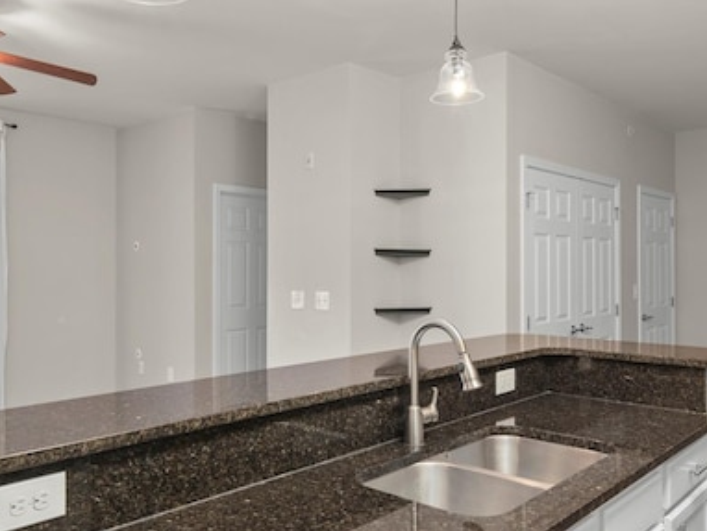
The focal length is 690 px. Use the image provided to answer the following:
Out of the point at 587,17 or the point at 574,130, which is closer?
the point at 587,17

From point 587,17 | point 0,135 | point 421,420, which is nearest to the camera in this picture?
point 421,420

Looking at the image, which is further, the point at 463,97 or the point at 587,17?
the point at 587,17

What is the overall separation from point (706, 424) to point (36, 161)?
5.39 metres

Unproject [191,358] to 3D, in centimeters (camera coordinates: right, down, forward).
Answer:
(-132, 75, 554)

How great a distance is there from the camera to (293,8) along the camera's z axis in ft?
11.7

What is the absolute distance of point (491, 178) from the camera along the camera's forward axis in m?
4.34

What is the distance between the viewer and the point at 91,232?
6153 mm

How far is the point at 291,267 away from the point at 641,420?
2.92 meters

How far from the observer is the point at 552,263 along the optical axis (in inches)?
188

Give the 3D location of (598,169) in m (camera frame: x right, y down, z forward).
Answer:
(1.82, -0.70, 5.35)

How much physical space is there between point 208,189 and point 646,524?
4.56 meters

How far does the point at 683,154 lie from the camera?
6780 mm

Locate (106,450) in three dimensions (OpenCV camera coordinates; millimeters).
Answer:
(-440, 329, 1194)

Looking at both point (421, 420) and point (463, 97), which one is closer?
point (421, 420)

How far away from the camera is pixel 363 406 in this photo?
5.88ft

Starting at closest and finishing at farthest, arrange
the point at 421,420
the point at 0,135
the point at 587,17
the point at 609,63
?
1. the point at 421,420
2. the point at 587,17
3. the point at 609,63
4. the point at 0,135

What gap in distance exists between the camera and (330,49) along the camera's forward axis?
4179 mm

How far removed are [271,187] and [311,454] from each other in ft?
11.3

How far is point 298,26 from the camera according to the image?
3834 millimetres

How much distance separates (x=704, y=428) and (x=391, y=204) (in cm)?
284

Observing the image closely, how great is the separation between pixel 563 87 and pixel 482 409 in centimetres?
329

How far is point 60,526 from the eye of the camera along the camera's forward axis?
114 cm
